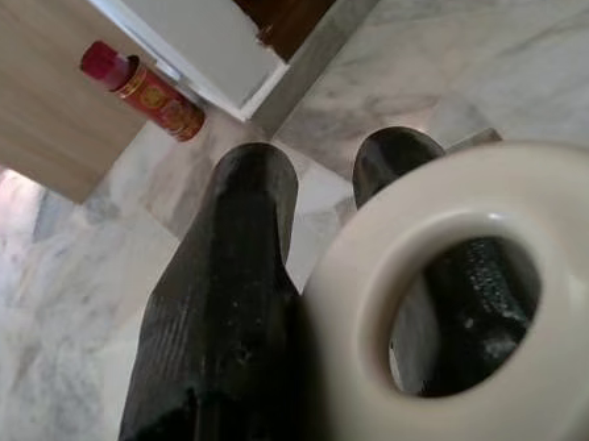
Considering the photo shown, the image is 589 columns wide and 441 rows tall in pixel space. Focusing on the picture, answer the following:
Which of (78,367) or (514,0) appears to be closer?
(514,0)

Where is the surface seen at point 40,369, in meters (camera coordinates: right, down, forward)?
(-0.630, 0.368, 1.302)

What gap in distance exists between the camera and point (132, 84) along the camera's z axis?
1187mm

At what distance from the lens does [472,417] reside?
8.4 centimetres

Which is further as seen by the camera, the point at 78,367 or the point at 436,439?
the point at 78,367

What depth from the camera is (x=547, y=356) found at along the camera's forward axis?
81 mm

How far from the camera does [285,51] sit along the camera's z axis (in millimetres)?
1102

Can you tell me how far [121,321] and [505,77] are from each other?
0.954 m

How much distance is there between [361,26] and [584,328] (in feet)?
3.895

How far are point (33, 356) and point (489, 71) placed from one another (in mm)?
1252

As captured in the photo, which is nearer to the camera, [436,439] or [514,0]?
[436,439]

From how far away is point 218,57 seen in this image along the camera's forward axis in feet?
3.402

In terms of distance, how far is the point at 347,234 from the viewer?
9.0 cm

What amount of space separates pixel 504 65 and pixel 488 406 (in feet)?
3.220

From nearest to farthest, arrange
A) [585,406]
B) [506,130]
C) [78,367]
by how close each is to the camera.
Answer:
[585,406] → [506,130] → [78,367]

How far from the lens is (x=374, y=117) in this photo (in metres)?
1.050

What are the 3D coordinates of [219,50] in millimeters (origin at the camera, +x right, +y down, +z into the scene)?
(-151, -341, 1032)

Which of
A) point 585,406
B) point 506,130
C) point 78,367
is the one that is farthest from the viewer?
point 78,367

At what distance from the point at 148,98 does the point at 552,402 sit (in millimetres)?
1247

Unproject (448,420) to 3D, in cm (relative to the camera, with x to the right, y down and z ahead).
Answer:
(2.4, 3.2, 8.7)

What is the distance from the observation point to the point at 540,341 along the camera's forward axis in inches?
3.26

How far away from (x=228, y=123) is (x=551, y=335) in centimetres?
124.7

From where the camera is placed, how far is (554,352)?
81 millimetres
